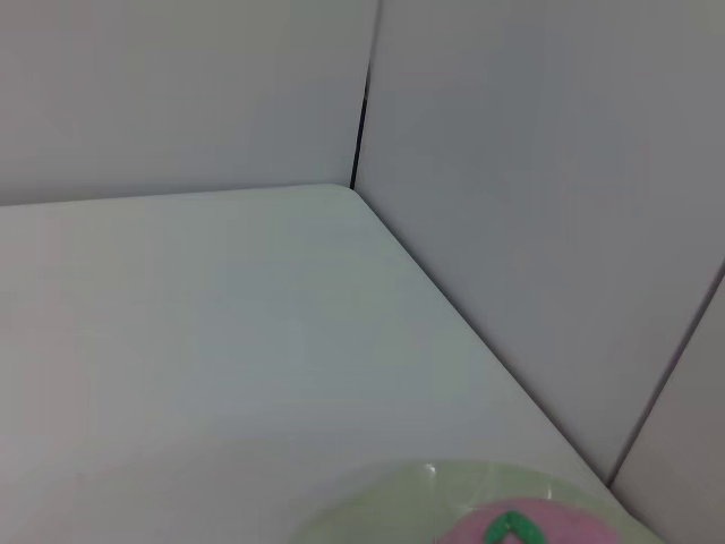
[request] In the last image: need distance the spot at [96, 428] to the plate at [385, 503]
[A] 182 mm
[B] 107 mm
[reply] A
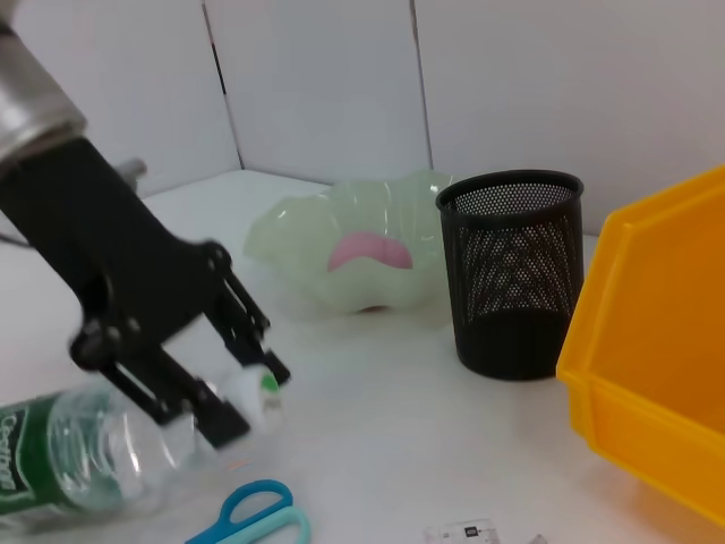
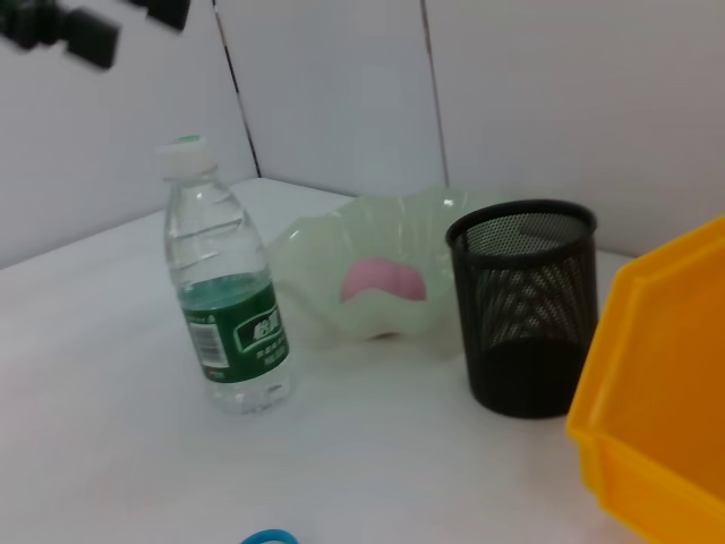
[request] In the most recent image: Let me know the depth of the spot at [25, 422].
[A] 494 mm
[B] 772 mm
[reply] A
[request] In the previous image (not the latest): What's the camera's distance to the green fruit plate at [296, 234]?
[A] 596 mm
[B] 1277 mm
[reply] A
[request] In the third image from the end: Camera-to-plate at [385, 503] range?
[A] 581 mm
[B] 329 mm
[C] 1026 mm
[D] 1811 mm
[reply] B
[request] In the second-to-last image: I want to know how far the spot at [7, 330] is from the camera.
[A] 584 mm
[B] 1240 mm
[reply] A
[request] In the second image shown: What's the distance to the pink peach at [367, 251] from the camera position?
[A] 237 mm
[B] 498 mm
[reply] B
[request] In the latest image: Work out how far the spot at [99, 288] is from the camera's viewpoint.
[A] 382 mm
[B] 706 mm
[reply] B
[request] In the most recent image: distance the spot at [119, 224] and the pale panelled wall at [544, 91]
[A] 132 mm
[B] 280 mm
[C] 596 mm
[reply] C
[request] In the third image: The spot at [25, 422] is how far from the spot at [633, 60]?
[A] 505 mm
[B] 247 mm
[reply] A
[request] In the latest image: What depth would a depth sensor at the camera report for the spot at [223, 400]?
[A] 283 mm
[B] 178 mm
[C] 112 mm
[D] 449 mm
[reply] D
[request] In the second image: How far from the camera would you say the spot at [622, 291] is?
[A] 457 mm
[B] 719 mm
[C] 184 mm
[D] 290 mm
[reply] D
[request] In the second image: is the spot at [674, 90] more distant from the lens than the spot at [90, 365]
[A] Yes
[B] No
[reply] A
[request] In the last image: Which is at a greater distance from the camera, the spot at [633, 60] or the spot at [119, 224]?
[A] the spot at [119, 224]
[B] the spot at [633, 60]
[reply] A
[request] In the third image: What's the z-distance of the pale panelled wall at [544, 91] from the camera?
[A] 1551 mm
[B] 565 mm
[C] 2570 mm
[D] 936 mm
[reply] B
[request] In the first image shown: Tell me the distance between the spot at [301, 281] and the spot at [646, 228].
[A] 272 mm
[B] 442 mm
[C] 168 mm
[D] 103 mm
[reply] A
